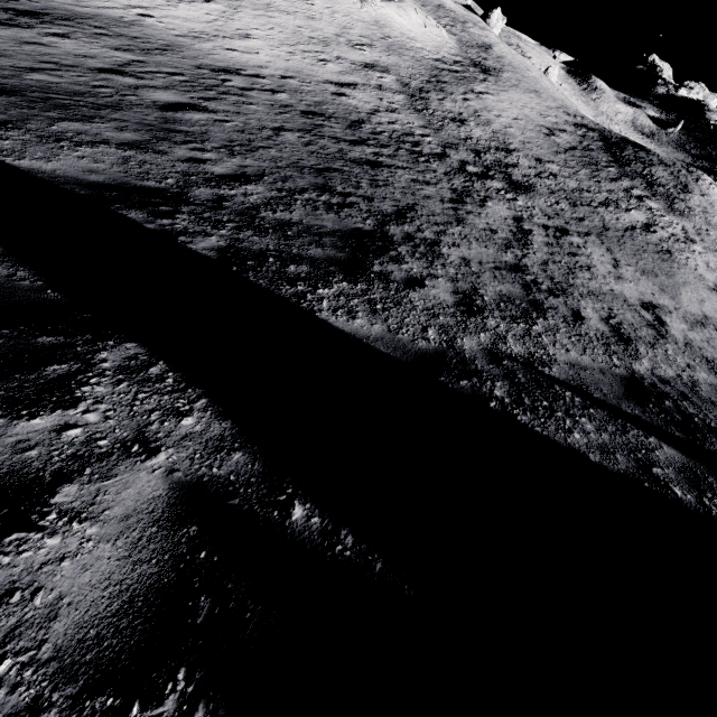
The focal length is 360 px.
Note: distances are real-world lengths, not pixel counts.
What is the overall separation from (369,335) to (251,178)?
5.81m

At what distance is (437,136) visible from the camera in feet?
59.7

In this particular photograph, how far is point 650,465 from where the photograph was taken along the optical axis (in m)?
4.12

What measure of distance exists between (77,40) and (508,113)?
83.7 ft

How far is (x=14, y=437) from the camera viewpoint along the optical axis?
2.10m

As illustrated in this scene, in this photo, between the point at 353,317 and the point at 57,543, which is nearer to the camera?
the point at 57,543

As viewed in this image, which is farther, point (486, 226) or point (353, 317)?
point (486, 226)

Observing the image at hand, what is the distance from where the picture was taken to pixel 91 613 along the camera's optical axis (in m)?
1.59

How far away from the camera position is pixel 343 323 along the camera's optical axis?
4758 mm

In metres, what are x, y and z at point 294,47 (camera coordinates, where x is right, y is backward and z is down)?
(-3.71, -20.62, -17.89)

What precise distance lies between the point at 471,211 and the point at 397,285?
7114mm

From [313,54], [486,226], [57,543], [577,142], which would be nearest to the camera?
[57,543]

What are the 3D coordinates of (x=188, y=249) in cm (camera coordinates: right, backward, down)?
(-239, -504, -154)

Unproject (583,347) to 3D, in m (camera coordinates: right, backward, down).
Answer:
(4.23, -6.75, -0.20)

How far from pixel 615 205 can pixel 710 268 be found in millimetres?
5378

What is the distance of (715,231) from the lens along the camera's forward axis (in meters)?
21.2

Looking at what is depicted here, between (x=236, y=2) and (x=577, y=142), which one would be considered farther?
(x=577, y=142)

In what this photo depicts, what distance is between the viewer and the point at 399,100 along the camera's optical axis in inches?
812

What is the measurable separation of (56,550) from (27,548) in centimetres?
12

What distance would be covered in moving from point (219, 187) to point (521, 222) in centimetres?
1023

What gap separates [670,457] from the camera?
4.42 m

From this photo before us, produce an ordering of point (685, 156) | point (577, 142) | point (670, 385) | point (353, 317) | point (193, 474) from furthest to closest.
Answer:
point (685, 156) → point (577, 142) → point (670, 385) → point (353, 317) → point (193, 474)

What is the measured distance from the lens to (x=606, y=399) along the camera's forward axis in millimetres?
5305
